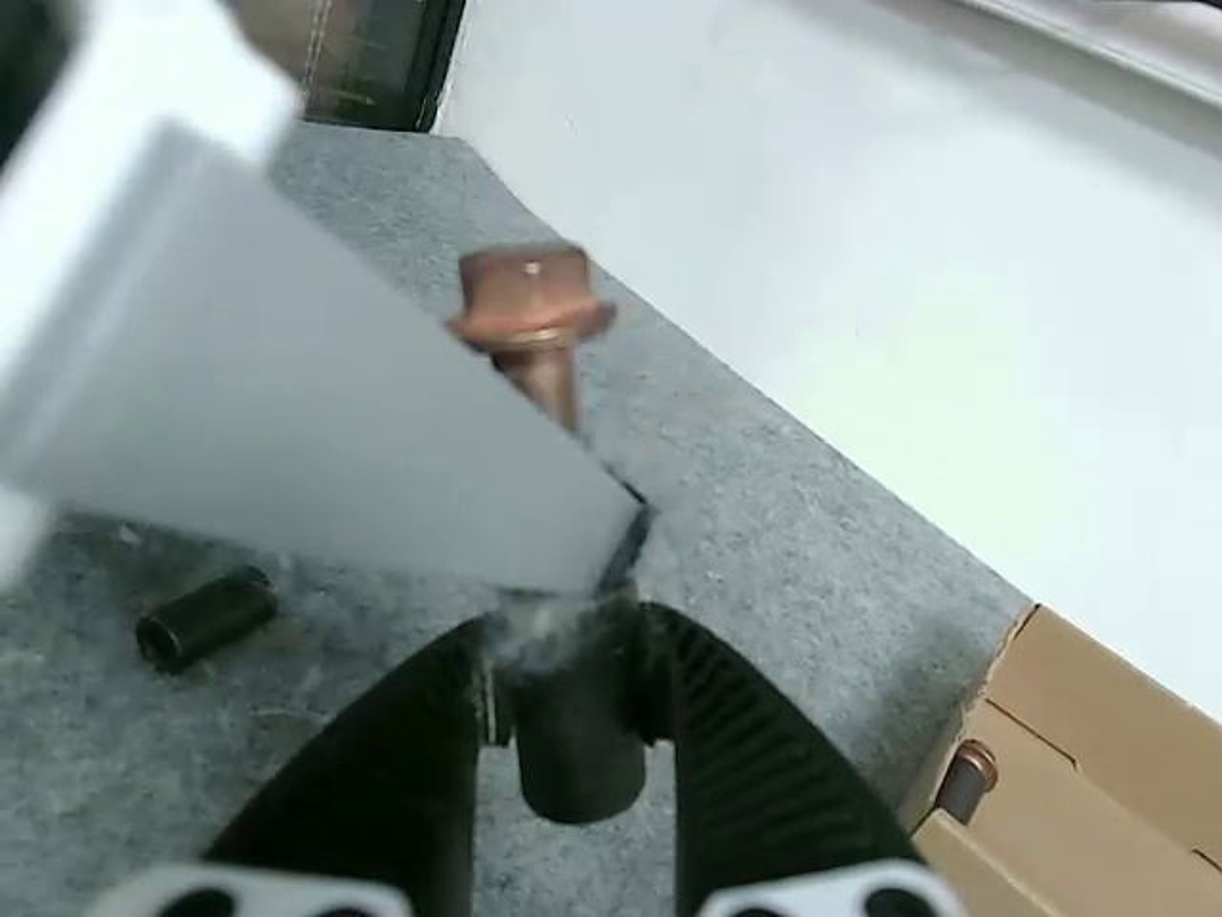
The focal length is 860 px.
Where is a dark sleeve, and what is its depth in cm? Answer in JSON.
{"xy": [575, 751], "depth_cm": 11.2}
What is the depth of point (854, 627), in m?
0.389
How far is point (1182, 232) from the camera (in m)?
0.393
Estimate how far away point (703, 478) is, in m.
0.448
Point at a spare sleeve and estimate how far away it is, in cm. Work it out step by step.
Pixel: (207, 616)
Opposite edges: (143, 654), (269, 582)
Size in pixels = √((269 - 143)² + (654 - 582)²) = 145 px
True size ≈ 4.0 cm
Distance = focal length × true size / size in pixels = 860 × 4.0 / 145 = 23.7 cm
